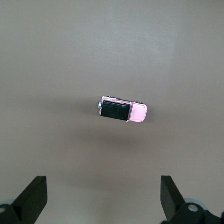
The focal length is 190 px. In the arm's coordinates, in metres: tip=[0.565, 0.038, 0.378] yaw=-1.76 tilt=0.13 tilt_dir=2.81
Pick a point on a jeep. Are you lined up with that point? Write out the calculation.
Jeep: at (122, 110)
Spot straight below the gripper: (114, 101)
Gap right in the image ≈ 0.019 m
Gap up in the image ≈ -0.022 m
Image right, in the arm's axes = (cos(yaw), sin(yaw)) = (cos(-1.76), sin(-1.76)) = (-0.188, -0.982)
Image up, in the arm's axes = (-sin(yaw), cos(yaw)) = (0.982, -0.188)
Move = gap right · image right + gap up · image up = 0.019 · (-0.188, -0.982) + (-0.022) · (0.982, -0.188) = (-0.025, -0.015) m
New position = tip + move = (0.565, 0.038) + (-0.025, -0.015) = (0.540, 0.023) m
Length of the move = √((-0.025)² + (-0.015)²) = 0.029 m
Lined up (within 0.02 m)? 0.029 ≥ 0.02, so no
